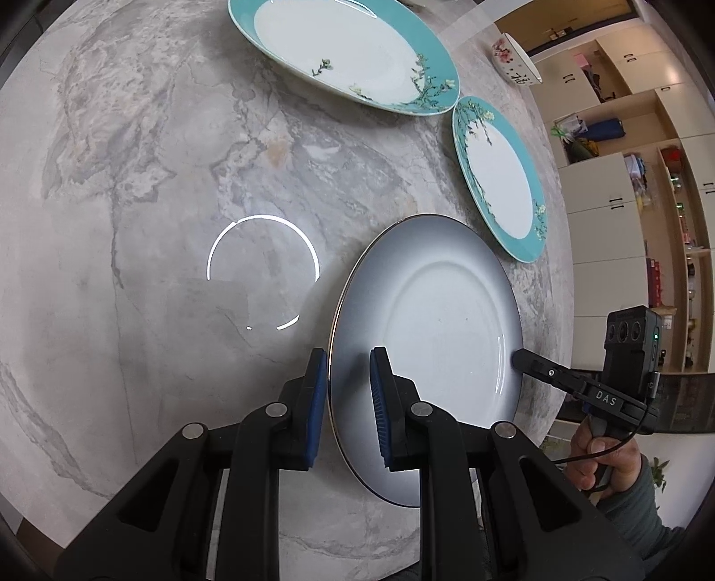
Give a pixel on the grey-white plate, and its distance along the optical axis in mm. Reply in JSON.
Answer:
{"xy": [429, 339], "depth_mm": 187}

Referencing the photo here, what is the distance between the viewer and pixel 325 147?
0.174 m

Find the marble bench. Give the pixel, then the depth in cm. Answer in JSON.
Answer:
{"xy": [156, 201], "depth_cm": 12.1}

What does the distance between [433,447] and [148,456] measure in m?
0.158

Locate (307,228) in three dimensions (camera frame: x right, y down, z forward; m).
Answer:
(-0.026, -0.036, 0.165)

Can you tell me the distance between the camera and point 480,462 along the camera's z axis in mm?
63

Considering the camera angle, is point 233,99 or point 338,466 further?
point 338,466

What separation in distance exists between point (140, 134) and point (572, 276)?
2.109ft

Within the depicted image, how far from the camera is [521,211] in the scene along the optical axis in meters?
0.297

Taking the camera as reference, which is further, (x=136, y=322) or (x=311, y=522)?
(x=311, y=522)

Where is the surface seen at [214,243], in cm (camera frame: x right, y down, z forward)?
(-7.4, -2.4, 13.8)

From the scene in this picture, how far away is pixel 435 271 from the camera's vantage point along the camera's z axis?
18.7cm

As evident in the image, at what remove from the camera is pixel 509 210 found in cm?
28.2

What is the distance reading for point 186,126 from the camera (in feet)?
0.419

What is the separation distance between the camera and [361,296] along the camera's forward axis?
0.511ft

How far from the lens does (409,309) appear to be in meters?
0.176

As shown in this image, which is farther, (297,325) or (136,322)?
(297,325)

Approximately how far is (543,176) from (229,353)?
52.9 centimetres

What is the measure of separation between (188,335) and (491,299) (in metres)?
0.232
